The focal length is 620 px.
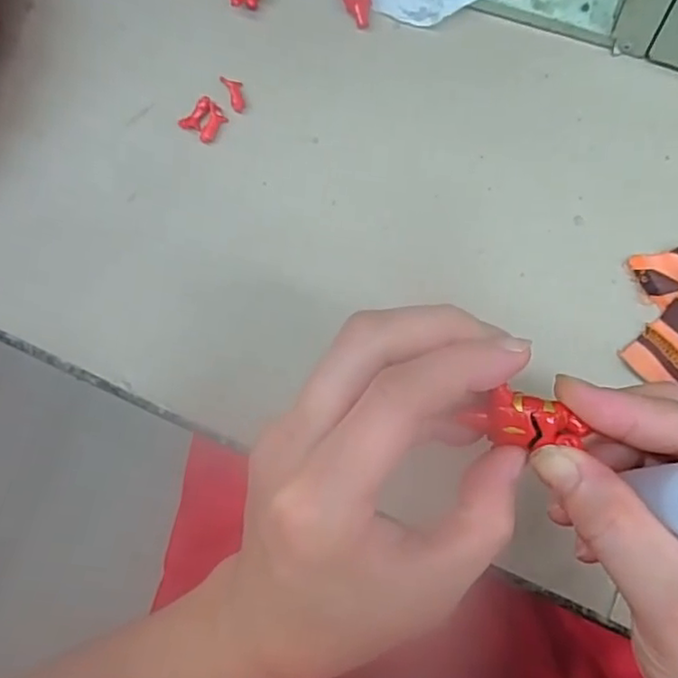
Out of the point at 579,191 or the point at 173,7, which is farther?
the point at 173,7

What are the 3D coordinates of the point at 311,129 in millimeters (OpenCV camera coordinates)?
(-15, -117, 347)

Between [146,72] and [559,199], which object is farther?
[146,72]

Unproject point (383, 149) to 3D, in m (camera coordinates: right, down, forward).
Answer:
(0.024, -0.103, 0.337)

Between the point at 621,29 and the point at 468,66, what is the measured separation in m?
0.078

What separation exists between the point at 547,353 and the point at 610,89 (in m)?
0.145

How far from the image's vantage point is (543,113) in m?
0.328

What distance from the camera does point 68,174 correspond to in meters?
0.362

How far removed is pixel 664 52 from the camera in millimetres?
310

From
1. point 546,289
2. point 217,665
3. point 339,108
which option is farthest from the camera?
point 339,108

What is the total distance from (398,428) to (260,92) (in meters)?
0.255

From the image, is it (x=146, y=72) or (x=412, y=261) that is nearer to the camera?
(x=412, y=261)

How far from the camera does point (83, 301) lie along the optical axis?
1.158 feet

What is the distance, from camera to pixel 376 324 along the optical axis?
0.597 ft

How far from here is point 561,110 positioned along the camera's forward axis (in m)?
0.326

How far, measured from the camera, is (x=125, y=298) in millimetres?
352

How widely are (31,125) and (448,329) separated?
0.307 meters

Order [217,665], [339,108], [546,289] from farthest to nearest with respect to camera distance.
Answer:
[339,108] > [546,289] > [217,665]

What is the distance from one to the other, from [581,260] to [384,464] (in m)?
0.198

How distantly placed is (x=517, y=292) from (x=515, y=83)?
0.114 meters

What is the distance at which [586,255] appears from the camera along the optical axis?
0.315m

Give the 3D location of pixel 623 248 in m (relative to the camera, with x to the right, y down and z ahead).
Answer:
(0.145, -0.046, 0.311)

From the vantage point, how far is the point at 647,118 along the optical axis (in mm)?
316
